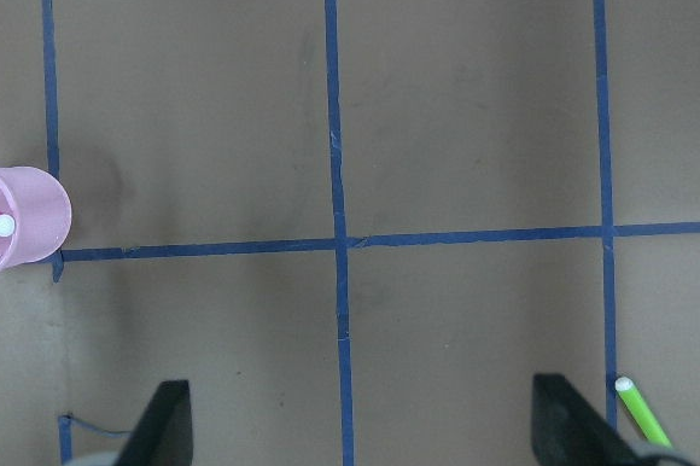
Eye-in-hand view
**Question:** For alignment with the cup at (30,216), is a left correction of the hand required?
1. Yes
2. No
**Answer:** 1

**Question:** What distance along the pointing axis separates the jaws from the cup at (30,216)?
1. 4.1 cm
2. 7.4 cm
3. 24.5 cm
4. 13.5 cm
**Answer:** 3

